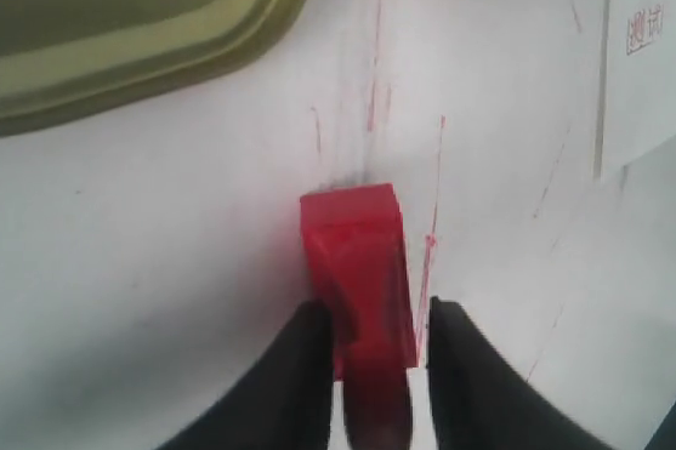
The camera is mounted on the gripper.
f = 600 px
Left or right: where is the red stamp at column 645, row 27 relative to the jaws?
right
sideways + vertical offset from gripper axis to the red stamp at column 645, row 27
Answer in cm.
right 12.0 and up 4.4
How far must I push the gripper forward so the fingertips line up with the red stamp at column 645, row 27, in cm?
17.5
